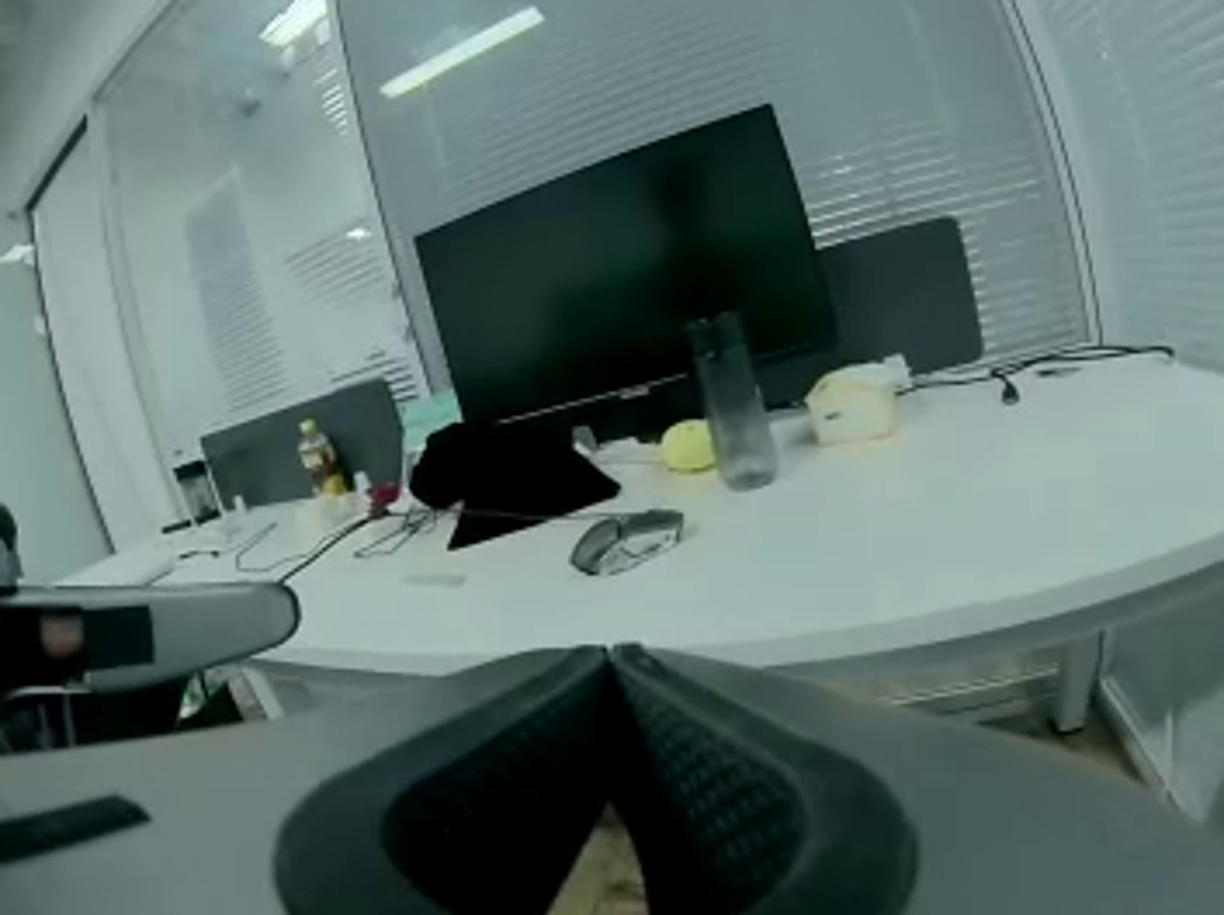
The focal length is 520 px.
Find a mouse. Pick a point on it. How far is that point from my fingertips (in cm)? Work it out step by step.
Where the fingertips would meet: pixel (574, 639), depth ≈ 10.7 cm
Mouse: pixel (622, 535), depth ≈ 47.1 cm
Ahead = object depth − fingertip depth = 47.1 − 10.7 = 36.4 cm
Right of the fingertips ≈ 2.1 cm
Down from the fingertips ≈ 7.9 cm
Total distance = √(ahead² + right² + down²) = √(36.4² + 2.1² + 7.9²) = 37.3 cm
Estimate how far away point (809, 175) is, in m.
0.798
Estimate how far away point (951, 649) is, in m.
0.280
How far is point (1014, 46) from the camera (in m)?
0.648
